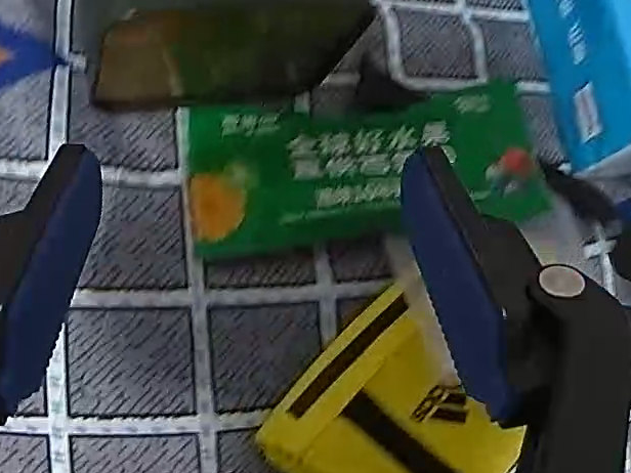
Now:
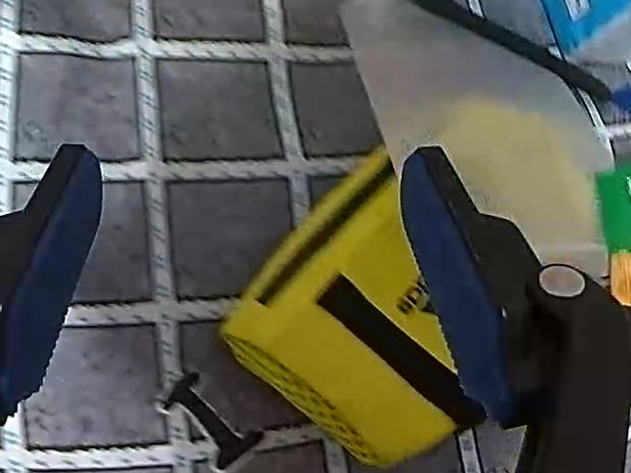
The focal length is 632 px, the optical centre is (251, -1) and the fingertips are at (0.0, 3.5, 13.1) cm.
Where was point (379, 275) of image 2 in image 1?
[397, 389]
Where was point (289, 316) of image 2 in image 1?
[315, 425]
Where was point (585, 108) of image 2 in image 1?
[589, 223]
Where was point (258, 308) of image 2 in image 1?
[288, 418]
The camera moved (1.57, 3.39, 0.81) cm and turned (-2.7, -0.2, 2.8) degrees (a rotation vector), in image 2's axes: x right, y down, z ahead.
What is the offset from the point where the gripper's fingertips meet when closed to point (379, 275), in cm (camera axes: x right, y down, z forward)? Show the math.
In image 1: (397, 389)
Lens distortion: too large to triangulate
Estimated depth: about 15.7 cm
Right of the camera: about 3.5 cm
Down from the camera: about 7.5 cm
Offset = (right, down, depth) - fingertips = (3.5, 7.5, 15.7) - (0.0, 3.5, 13.1) = (3.5, 4.0, 2.6) cm
If I closed now, would that point be between the fingertips? no
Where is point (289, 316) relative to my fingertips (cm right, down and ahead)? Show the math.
In image 1: (315, 425)
Lens distortion: too large to triangulate
Estimated depth: about 14.3 cm
Right of the camera: about 0.9 cm
Down from the camera: about 7.9 cm
Offset = (right, down, depth) - fingertips = (0.9, 7.9, 14.3) - (0.0, 3.5, 13.1) = (0.9, 4.4, 1.2) cm
If I closed now, would that point be between the fingertips? no
